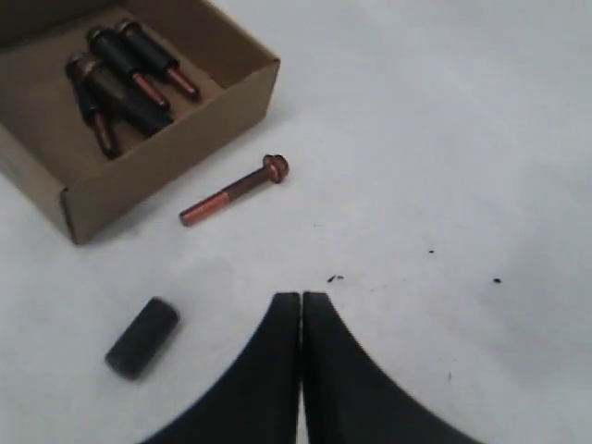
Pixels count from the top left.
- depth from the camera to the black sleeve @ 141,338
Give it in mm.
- 221 millimeters
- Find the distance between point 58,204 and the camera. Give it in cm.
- 22.2 centimeters
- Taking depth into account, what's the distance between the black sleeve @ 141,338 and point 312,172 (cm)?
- 15.1 centimeters
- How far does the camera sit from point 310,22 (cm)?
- 39.9 centimeters
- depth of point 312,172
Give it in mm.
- 312 millimeters
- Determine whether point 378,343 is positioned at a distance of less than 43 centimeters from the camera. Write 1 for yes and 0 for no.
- 1
